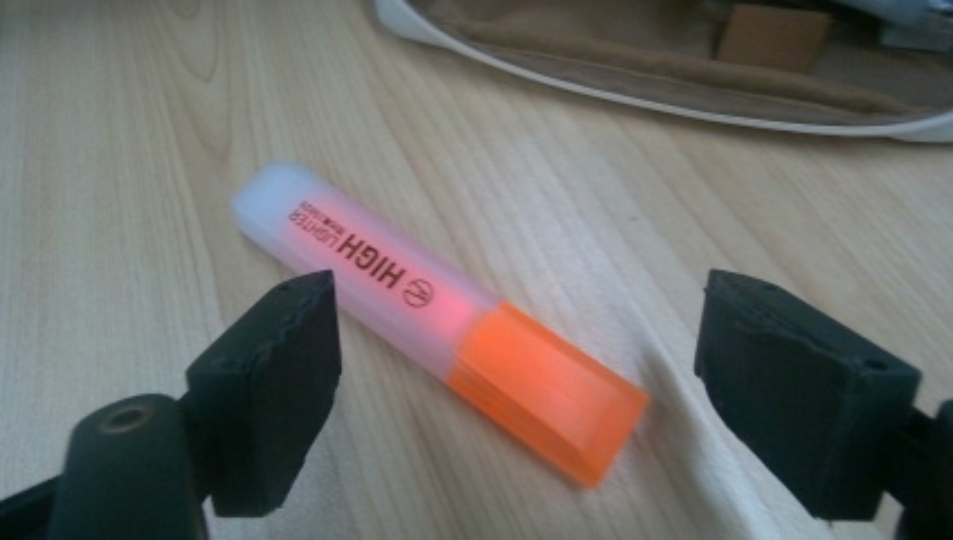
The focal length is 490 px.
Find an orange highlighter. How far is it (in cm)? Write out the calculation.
Position in the image: (434, 307)
Opposite edges: (407, 357), (461, 275)
Apparent size = sqrt((461 - 407)^2 + (357 - 275)^2) = 98 px
Physical size ≈ 2.4 cm
Distance = focal length * physical size / apparent size = 490 * 2.4 / 98 = 12.0 cm
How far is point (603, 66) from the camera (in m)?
0.150
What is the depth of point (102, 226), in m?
0.153
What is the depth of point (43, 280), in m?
0.146
